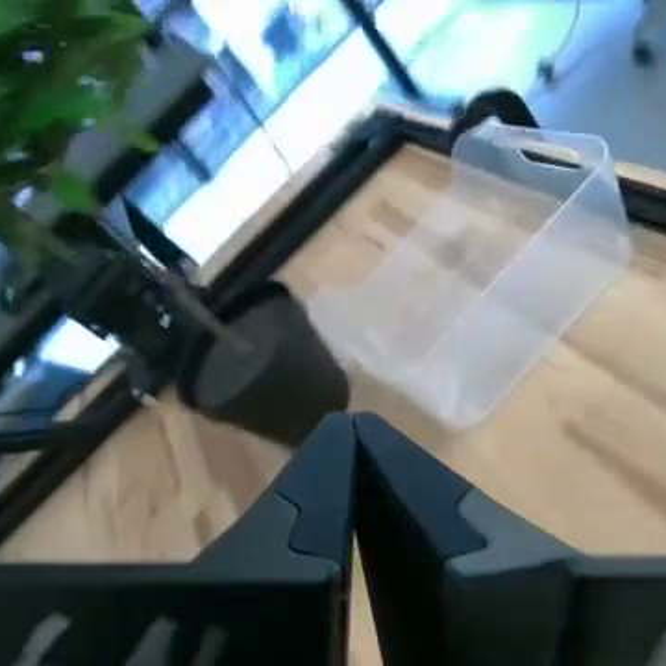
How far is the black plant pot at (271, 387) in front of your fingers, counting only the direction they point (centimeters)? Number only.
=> 28.7
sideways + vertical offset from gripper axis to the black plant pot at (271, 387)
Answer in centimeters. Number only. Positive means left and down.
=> [3.2, 12.8]
